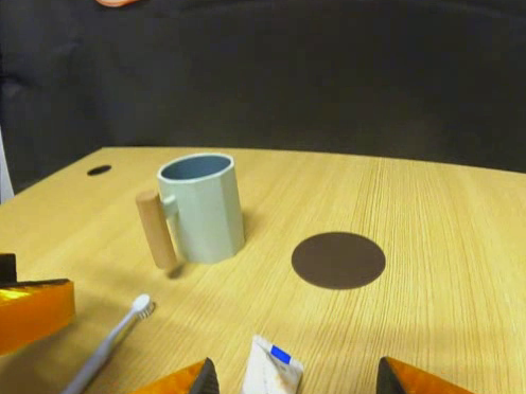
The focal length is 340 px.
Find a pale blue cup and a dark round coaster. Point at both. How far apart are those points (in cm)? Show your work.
Pale blue cup: pixel (202, 207), depth ~ 30.2 cm
Dark round coaster: pixel (337, 260), depth ~ 32.6 cm
Difference in the image plane ~ 13.9 cm
Depth difference = 32.6 - 30.2 = 2.4 cm
Distance = sqrt(difference in the image plane**2 + depth difference**2) = sqrt(13.9**2 + 2.4**2) = 14.1 cm
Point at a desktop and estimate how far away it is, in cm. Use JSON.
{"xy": [511, 329], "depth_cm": 22.1}
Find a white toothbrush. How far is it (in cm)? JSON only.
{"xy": [98, 356], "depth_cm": 21.9}
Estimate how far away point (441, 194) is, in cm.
43.2
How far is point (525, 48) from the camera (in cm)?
33.0
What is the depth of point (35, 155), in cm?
72.0
